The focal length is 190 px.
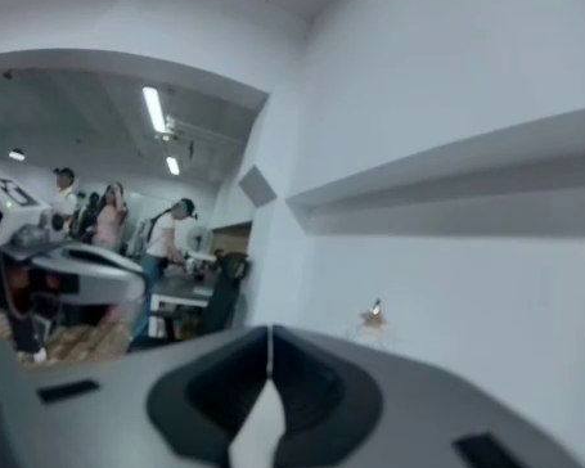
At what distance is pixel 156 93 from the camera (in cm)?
180.4

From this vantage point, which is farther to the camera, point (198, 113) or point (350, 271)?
point (198, 113)

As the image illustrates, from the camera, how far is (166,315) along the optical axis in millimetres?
1122

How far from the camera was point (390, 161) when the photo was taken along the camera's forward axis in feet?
1.39

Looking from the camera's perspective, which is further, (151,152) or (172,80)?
(151,152)

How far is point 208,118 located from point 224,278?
3138 millimetres

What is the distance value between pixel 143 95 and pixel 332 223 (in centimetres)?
415.2

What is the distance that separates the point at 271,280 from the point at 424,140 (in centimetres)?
81.4

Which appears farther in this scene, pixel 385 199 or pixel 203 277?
pixel 203 277

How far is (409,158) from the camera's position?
0.39 meters

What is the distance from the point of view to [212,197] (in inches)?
253.69

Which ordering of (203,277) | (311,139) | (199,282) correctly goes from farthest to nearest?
(203,277)
(199,282)
(311,139)

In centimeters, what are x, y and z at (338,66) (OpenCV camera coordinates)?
(22.2, -73.8, 69.2)

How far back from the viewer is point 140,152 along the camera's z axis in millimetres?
4957

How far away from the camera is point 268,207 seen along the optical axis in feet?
3.45

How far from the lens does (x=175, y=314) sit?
1180mm

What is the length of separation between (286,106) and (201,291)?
5.012 ft

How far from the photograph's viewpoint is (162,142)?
3.32m

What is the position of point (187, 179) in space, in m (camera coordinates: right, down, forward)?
(-3.660, -1.939, 6.008)

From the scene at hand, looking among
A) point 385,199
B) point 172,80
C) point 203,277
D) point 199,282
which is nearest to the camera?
point 385,199

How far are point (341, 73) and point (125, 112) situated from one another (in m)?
4.96

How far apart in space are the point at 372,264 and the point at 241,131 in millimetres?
3557

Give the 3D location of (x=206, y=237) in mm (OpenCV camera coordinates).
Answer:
(-2739, 103, 5760)
